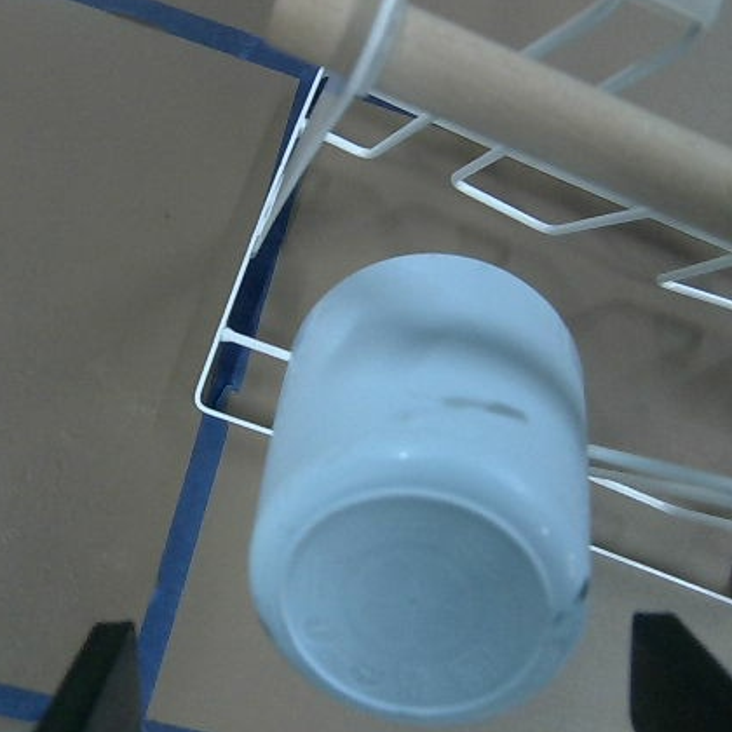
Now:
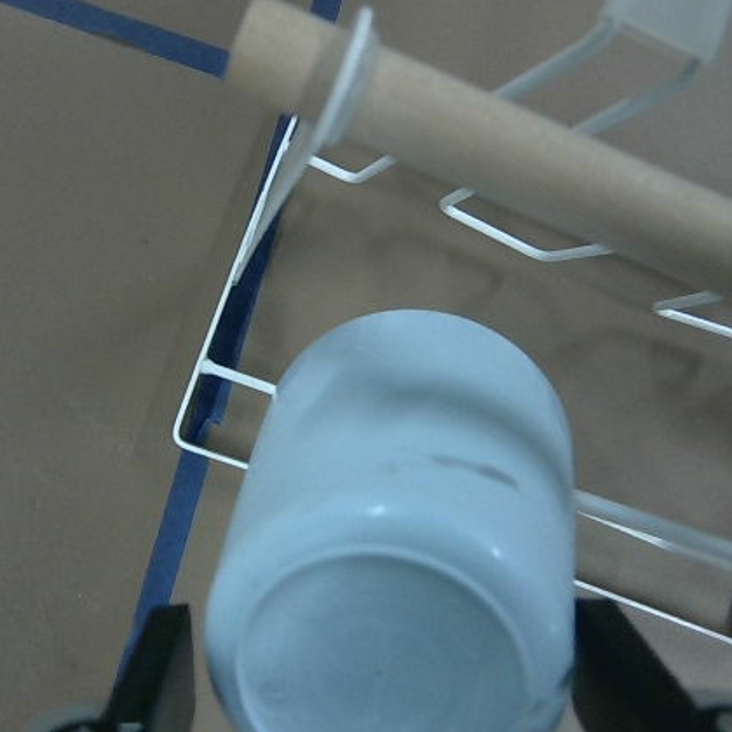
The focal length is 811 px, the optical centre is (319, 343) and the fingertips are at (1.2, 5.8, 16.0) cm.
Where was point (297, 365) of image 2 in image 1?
[319, 310]
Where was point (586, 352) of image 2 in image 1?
[592, 324]
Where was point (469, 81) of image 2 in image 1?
[490, 37]
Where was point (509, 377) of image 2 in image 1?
[527, 316]
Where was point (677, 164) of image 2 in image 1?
[681, 119]
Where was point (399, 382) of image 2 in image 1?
[422, 323]
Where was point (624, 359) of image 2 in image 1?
[628, 331]
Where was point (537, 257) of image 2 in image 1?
[544, 230]
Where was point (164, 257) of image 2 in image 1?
[185, 231]
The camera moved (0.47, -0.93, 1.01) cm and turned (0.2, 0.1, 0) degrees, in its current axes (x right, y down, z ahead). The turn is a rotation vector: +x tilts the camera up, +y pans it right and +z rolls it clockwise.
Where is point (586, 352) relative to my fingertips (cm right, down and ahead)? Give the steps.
In image 1: (592, 324)
Lens distortion: small
Corrected for the turn = (592, 324) rotated by (-0.2, -0.1, 0) degrees = (590, 327)
Disparity in y = 327 - 352 = -25 px
Pixels from centre = 327 - 343 = -16 px
Depth = (focal length * move down - pixels from centre * move ahead) / disparity = (811 * (-0.93) - (-16) * 1.01) / (-25) = (-754.23 - (-16.16)) / (-25) = -738.07 / (-25) = 29.5 cm
Right of the camera = (x - centre x) * depth / focal length = (586 - 319) * 29.5 / 811 = 9.7 cm
Down from the camera = (y - centre y) * depth / focal length = (352 - 343) * 29.5 / 811 = 0.3 cm
Offset = (right, down, depth) - fingertips = (9.7, 0.3, 29.5) - (1.2, 5.8, 16.0) = (8.5, -5.5, 13.5) cm
Between the fingers? no
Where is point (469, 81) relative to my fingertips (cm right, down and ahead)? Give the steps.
In image 1: (490, 37)
Lens distortion: too large to triangulate
Estimated depth ≈ 29.1 cm
Right of the camera = (x - centre x) * depth / focal length = (469 - 319) * 29.1 / 811 = 5.4 cm
Down from the camera = (y - centre y) * depth / focal length = (81 - 343) * 29.1 / 811 = -9.4 cm
Offset = (right, down, depth) - fingertips = (5.4, -9.4, 29.1) - (1.2, 5.8, 16.0) = (4.2, -15.2, 13.1) cm
Between the fingers? no
